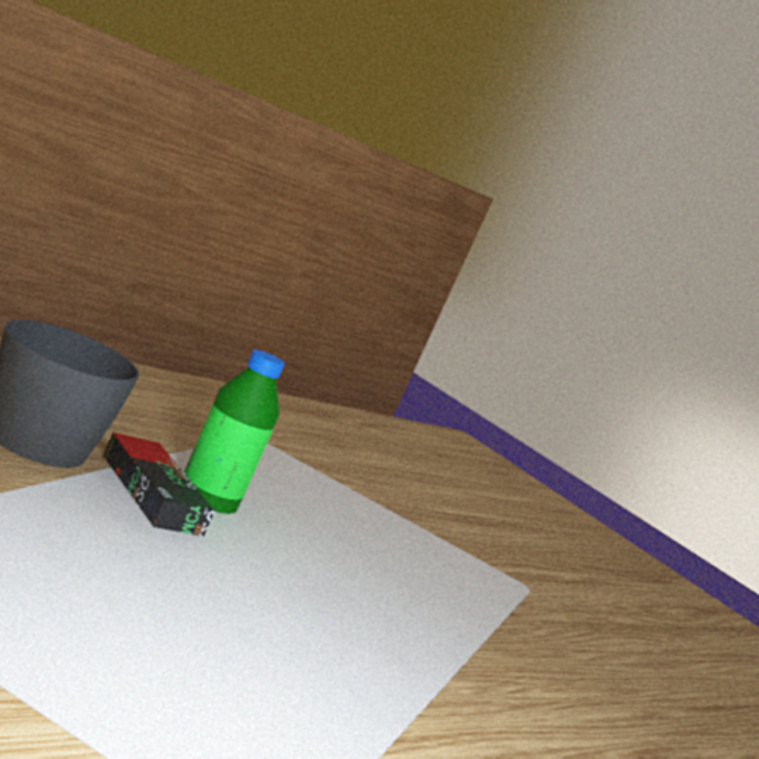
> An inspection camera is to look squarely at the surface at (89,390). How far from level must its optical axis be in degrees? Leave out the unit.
6
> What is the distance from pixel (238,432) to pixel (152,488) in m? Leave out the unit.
0.10
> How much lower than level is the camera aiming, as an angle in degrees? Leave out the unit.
10
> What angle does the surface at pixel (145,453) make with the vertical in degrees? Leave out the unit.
90
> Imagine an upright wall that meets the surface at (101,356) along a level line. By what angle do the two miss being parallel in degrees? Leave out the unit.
5
